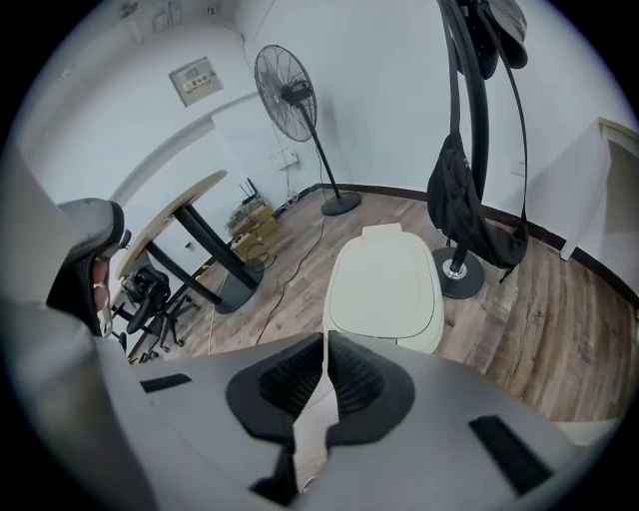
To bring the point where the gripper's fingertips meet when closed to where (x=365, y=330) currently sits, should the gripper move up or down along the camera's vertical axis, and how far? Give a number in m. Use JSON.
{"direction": "down", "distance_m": 0.069}

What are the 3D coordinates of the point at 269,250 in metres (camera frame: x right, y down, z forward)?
(-0.516, -0.053, 1.422)

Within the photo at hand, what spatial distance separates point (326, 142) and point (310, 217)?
0.82 metres

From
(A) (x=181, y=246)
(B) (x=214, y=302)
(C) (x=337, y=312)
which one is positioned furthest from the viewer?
(A) (x=181, y=246)

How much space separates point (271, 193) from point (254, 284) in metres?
1.29

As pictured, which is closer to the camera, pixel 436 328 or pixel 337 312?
pixel 436 328

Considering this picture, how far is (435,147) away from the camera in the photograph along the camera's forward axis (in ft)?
2.27

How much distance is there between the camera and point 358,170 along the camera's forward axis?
1332 millimetres

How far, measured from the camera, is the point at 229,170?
1493 millimetres

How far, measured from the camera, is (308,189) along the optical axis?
2.10 meters

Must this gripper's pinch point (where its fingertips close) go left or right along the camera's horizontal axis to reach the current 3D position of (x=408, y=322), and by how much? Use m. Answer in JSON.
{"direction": "right", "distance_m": 0.142}

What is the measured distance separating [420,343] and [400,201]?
1.22 m

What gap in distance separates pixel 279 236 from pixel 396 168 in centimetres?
125.8

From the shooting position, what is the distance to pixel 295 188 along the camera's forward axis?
2.00m

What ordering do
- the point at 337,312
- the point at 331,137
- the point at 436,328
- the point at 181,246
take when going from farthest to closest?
1. the point at 181,246
2. the point at 331,137
3. the point at 337,312
4. the point at 436,328

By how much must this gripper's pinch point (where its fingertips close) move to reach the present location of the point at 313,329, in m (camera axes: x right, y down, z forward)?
(-0.038, 0.312, 0.592)

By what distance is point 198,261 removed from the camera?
1705 mm

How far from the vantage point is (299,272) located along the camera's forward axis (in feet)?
3.35

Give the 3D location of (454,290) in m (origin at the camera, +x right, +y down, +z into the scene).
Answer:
(0.562, 0.151, 0.513)

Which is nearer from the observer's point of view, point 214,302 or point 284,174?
point 214,302

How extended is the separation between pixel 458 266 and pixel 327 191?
1721 millimetres

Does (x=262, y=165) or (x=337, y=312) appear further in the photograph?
(x=262, y=165)

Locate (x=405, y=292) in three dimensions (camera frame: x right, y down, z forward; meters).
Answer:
(0.145, 0.065, 0.240)

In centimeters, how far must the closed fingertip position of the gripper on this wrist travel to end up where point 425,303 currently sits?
20.8

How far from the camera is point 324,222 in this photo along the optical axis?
4.456 ft

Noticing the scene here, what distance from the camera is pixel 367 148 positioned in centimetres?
108.5

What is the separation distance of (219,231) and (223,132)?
119.3 centimetres
